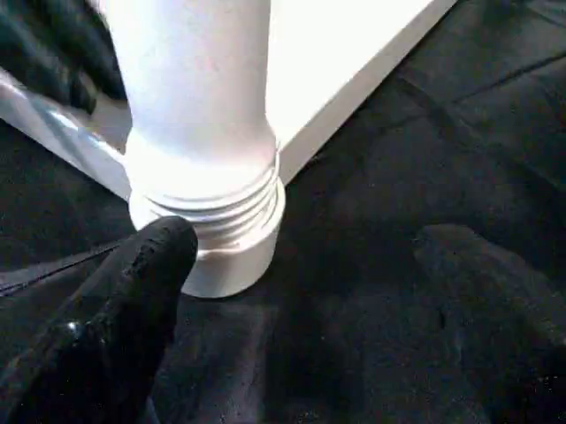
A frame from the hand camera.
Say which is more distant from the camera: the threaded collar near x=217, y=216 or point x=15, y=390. My answer is the threaded collar near x=217, y=216.
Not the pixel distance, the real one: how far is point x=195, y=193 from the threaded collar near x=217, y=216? roughly 1.0cm
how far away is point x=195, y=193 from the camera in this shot The camera is 10.7cm from point x=195, y=193.
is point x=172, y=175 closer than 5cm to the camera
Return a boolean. false
